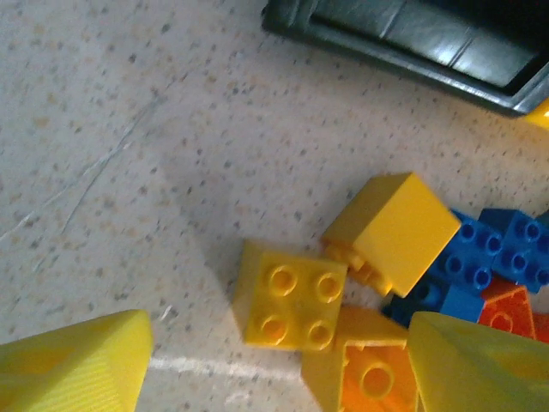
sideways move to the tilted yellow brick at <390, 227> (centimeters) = right 4.2
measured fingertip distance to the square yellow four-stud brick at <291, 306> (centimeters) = 1.7
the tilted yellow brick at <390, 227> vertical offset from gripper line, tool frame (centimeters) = up 0.7
